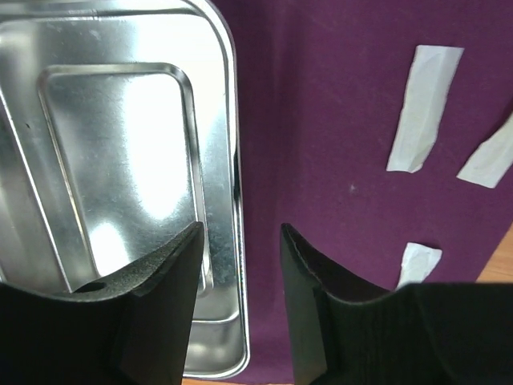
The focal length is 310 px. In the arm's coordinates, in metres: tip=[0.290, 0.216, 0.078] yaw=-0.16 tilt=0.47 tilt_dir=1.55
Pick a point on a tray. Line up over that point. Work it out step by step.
Tray: at (120, 146)
Going straight down, the gripper lands at: (250, 185)
Gap right in the picture ≈ -0.083 m
Gap up in the picture ≈ 0.025 m
Picture right, in the arm's axes = (cos(yaw), sin(yaw)) = (cos(-0.16), sin(-0.16)) = (0.987, -0.159)
Picture up, in the arm's axes = (-sin(yaw), cos(yaw)) = (0.159, 0.987)
Move = gap right * picture right + gap up * picture up = -0.083 * (0.987, -0.159) + 0.025 * (0.159, 0.987) = (-0.078, 0.038) m
Goal = tip + move = (0.290, 0.216) + (-0.078, 0.038) = (0.212, 0.254) m
Distance to move = sqrt((-0.078)^2 + 0.038^2) = 0.087 m
Lined up before the move (within 0.02 m)? 0.087 >= 0.02, so no
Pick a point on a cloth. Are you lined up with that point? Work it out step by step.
Cloth: at (323, 64)
Going straight down, the gripper lands at: (250, 185)
Gap right in the picture ≈ 0.040 m
Gap up in the picture ≈ 0.073 m
Picture right, in the arm's axes = (cos(yaw), sin(yaw)) = (cos(-0.16), sin(-0.16)) = (0.987, -0.159)
Picture up, in the arm's axes = (-sin(yaw), cos(yaw)) = (0.159, 0.987)
Move = gap right * picture right + gap up * picture up = 0.040 * (0.987, -0.159) + 0.073 * (0.159, 0.987) = (0.051, 0.066) m
Goal = tip + move = (0.290, 0.216) + (0.051, 0.066) = (0.341, 0.282) m
Distance to move = sqrt(0.051^2 + 0.066^2) = 0.083 m
Lined up (within 0.02 m)? 0.083 >= 0.02, so no
